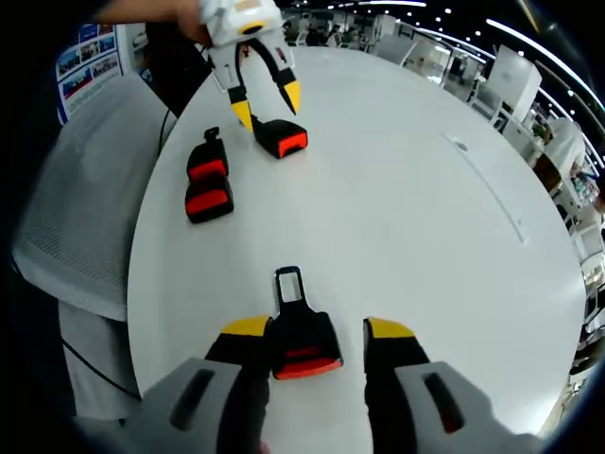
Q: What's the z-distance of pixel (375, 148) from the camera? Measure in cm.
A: ~27.5 centimeters
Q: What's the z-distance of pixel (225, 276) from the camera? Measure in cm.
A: ~16.6 centimeters
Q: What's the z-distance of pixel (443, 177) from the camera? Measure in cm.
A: ~25.3 centimeters
